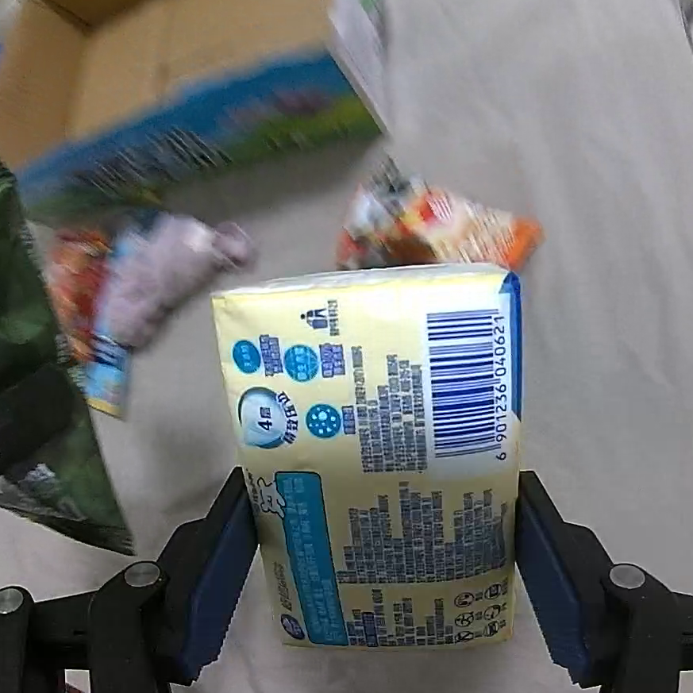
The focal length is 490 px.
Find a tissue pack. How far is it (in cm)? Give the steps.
Pixel: (378, 448)
Edges: (242, 466), (519, 452)
Apparent size = sqrt((519 - 242)**2 + (466 - 452)**2) = 277 px
Actual size ~ 5.8 cm
Distance = focal length * actual size / apparent size = 490 * 5.8 / 277 = 10.3 cm
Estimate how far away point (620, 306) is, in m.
0.248
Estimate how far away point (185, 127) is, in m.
0.237
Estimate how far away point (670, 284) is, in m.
0.242
